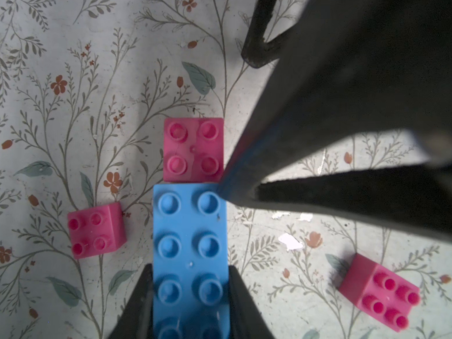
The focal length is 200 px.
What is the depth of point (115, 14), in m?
0.167
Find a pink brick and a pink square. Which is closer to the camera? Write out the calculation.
Pink brick: at (372, 287), depth ≈ 13.1 cm
Pink square: at (193, 136), depth ≈ 10.0 cm
Comparison: 10.0 < 13.1
Closer: pink square
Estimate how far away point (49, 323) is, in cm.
15.6
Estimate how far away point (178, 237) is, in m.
0.079
